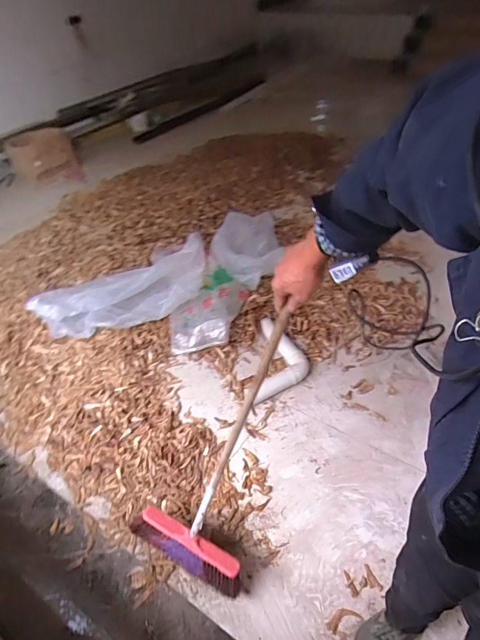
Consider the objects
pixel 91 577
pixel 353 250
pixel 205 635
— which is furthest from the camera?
pixel 91 577

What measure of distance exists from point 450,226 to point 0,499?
65.83 inches

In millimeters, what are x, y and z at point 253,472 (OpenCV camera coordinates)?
(51, 564, 1344)

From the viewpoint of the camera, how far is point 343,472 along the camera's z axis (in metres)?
1.308

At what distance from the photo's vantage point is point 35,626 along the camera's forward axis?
1044 mm

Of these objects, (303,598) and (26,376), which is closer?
(303,598)

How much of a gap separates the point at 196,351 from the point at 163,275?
45.4 cm

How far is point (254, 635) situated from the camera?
967 millimetres

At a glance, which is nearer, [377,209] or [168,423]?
[377,209]

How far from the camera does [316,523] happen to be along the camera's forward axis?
118.8cm

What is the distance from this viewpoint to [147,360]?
1.789 m

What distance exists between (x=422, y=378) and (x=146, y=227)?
1845 mm

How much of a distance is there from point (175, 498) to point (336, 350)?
0.937 m

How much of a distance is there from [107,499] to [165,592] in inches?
15.45

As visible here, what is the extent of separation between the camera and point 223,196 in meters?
2.836

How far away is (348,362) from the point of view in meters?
1.682

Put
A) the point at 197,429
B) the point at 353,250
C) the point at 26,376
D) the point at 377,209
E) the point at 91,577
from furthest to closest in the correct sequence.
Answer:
the point at 26,376, the point at 197,429, the point at 91,577, the point at 353,250, the point at 377,209

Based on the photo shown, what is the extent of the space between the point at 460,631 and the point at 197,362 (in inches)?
52.71

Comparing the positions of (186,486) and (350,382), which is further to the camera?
(350,382)

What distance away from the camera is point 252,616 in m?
1.000

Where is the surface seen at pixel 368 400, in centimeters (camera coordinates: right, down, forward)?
(52.6, 33.5, 153.1)

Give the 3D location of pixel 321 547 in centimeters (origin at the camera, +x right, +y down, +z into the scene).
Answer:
(26.2, 73.2, 112.8)

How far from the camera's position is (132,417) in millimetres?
1531
